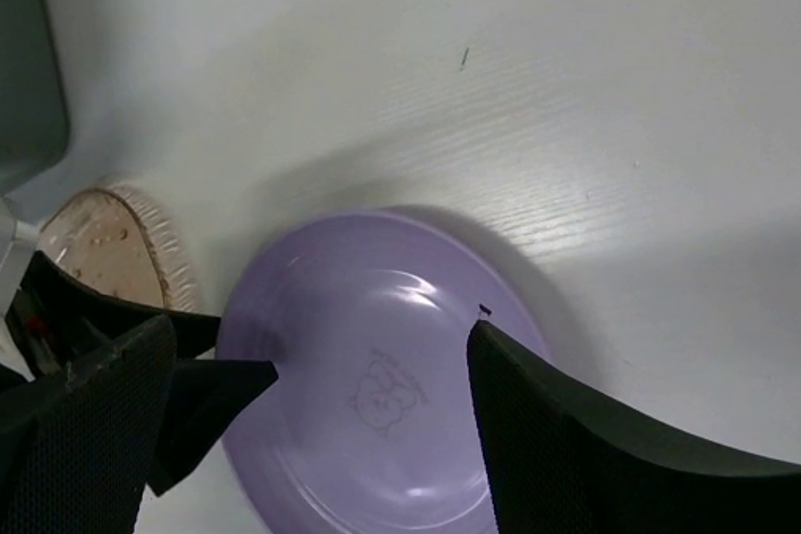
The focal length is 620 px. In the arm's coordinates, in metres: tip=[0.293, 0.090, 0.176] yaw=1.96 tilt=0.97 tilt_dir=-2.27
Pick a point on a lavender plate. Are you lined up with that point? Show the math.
Lavender plate: pixel (358, 463)
Where the gripper would land if it went straight down: (532, 280)
Error right in the picture ≈ -0.091 m
Error up in the picture ≈ -0.105 m
Picture right, in the arm's axes = (cos(yaw), sin(yaw)) = (cos(1.96), sin(1.96)) = (-0.379, 0.925)
Picture up, in the arm's axes = (-sin(yaw), cos(yaw)) = (-0.925, -0.379)
Move = error right × picture right + error up × picture up = -0.091 × (-0.379, 0.925) + (-0.105) × (-0.925, -0.379) = (0.132, -0.044) m
Target = tip + move = (0.293, 0.090) + (0.132, -0.044) = (0.425, 0.046) m
Distance to move = √(0.132² + (-0.044)²) = 0.139 m
Lined up (within 0.02 m)? 0.139 ≥ 0.02, so no
